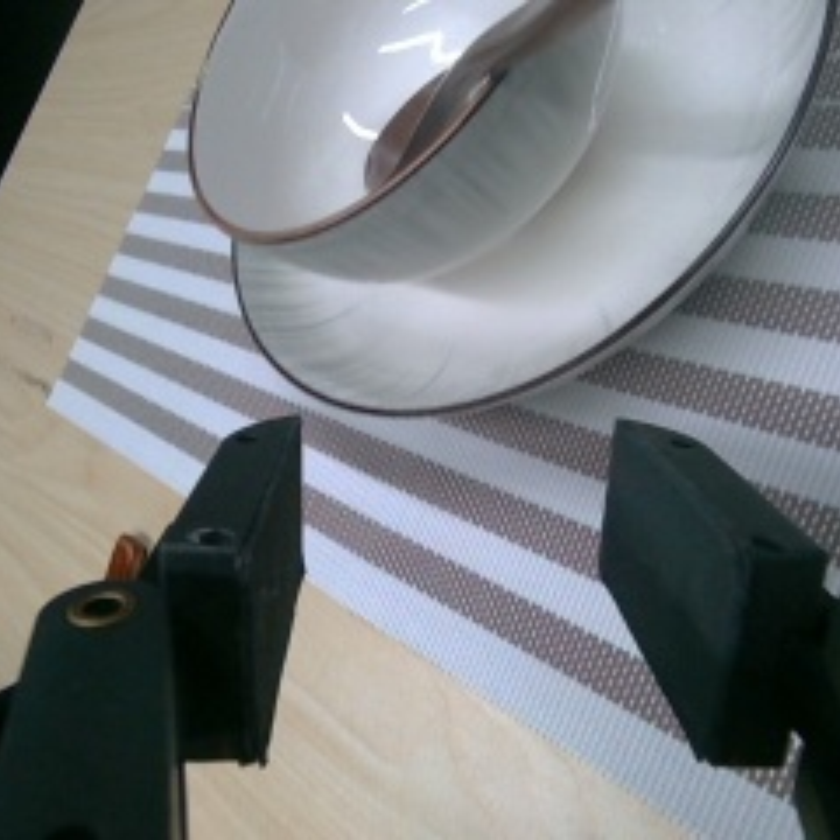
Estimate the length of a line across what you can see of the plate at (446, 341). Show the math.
Physical size ≈ 14.5 cm
Edges: (291, 380), (824, 51)
Size in the image = sqrt((824 - 291)^2 + (380 - 51)^2) = 626 px
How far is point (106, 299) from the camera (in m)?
0.368
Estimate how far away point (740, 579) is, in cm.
7.0
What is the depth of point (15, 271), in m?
0.449
